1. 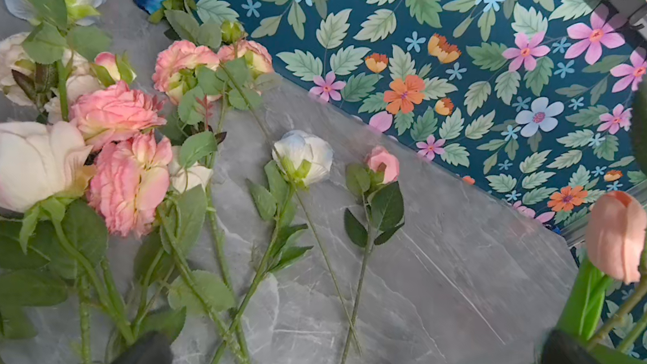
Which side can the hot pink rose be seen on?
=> left
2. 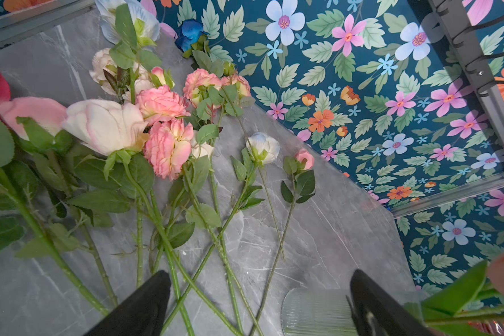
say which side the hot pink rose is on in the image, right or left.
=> left
